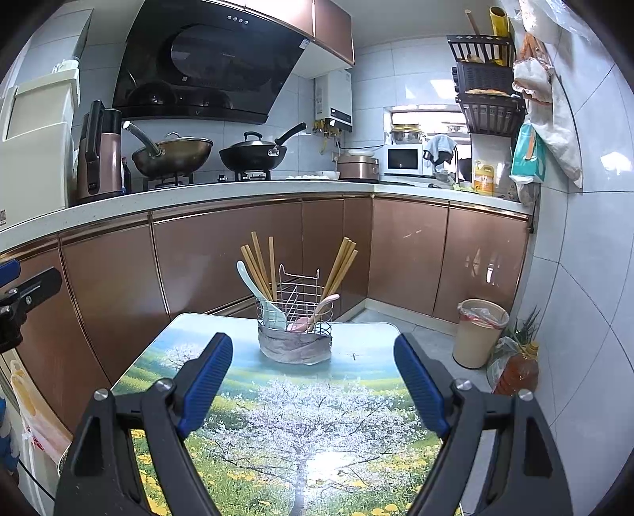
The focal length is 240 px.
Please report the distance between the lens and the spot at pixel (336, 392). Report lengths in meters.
0.387 m
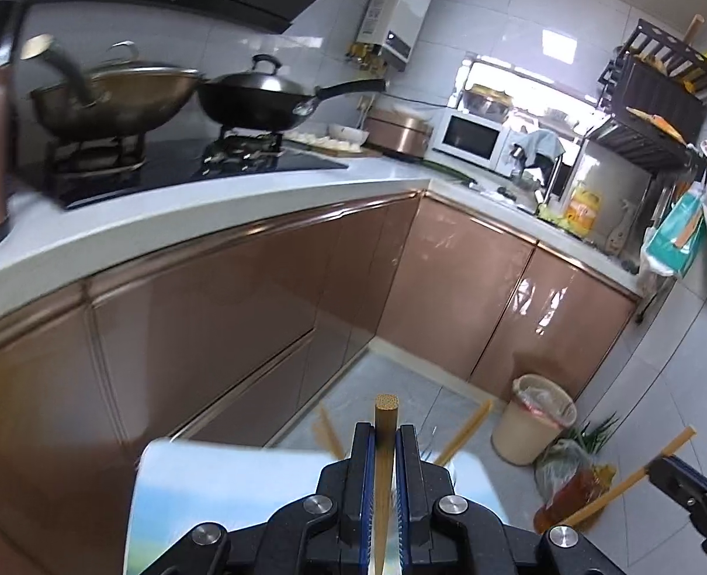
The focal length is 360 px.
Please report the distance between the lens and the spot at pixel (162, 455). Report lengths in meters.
0.451 m
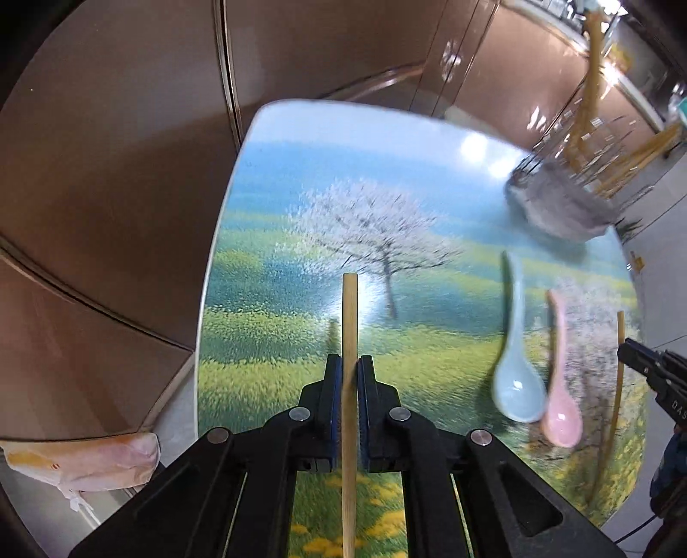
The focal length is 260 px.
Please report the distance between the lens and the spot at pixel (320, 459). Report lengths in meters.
0.067 m
